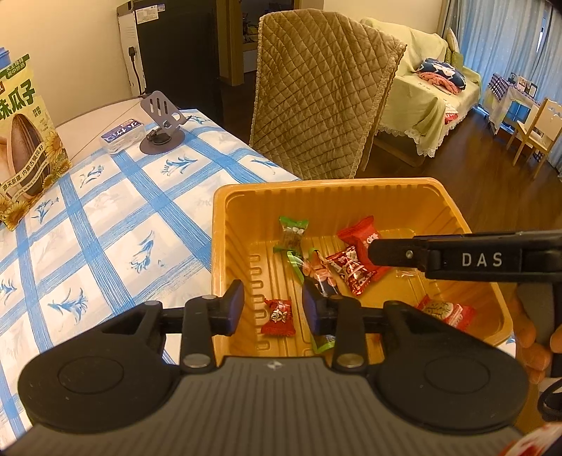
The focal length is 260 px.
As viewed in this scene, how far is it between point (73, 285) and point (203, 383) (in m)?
0.299

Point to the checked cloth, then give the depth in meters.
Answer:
[105, 225], 0.304 meters

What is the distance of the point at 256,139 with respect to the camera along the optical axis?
907 millimetres

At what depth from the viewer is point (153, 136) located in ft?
1.412

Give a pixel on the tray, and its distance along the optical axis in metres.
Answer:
(225,225), 0.230 metres

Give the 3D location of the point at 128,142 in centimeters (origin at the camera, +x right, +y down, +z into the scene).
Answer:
(-27.1, -14.7, 41.9)

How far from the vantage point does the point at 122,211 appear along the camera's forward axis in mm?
320

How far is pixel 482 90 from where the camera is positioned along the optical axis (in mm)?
2596

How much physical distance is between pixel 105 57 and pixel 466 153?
275.5cm

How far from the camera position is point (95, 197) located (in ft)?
1.107

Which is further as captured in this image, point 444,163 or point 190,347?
point 444,163

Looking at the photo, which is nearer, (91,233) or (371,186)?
(371,186)

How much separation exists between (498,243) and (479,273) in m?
0.017

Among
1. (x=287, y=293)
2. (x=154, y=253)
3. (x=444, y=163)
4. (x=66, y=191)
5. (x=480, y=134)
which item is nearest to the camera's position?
(x=287, y=293)

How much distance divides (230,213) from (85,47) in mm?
1029

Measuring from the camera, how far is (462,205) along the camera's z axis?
1467mm

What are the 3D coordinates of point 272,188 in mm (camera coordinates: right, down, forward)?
(-2, -33, 261)

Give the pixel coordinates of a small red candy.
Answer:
(278, 317)

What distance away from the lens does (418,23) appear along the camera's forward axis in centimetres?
199.0

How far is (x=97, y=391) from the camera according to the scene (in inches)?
1.58
